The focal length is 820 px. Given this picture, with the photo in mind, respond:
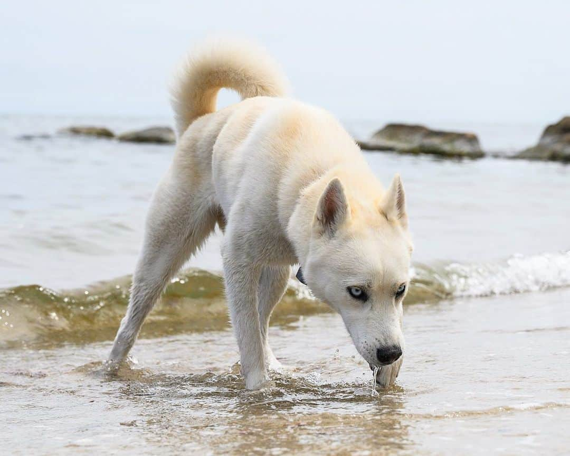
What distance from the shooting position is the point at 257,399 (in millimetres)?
4023

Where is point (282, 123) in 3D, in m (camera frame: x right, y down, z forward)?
(-0.02, -0.55, 4.31)

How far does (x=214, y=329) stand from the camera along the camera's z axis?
6668mm

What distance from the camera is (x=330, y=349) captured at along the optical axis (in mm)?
5566

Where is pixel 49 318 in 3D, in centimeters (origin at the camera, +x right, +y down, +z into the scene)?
(-187, 72, 650)

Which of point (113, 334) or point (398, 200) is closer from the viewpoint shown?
point (398, 200)

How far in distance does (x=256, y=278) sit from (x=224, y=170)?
64 cm

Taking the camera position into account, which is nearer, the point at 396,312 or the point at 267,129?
the point at 396,312

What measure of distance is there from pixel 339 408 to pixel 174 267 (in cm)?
185

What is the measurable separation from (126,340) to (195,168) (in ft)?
3.98

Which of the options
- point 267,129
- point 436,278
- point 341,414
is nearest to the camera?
point 341,414

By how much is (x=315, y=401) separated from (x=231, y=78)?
229cm

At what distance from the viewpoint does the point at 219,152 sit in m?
4.66

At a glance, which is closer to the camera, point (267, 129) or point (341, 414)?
point (341, 414)

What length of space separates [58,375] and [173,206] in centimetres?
125

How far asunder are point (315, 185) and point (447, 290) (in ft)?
14.4

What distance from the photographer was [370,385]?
4246 millimetres

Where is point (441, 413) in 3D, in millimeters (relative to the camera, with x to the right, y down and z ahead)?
(658, 779, 3443)

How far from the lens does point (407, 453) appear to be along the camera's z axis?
2.89 metres

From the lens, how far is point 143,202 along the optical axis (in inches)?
506

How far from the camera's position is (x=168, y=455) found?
9.86 ft

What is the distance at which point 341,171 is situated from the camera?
404 centimetres

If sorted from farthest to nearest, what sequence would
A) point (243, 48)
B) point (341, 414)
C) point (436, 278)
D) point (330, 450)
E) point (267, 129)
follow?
point (436, 278) → point (243, 48) → point (267, 129) → point (341, 414) → point (330, 450)
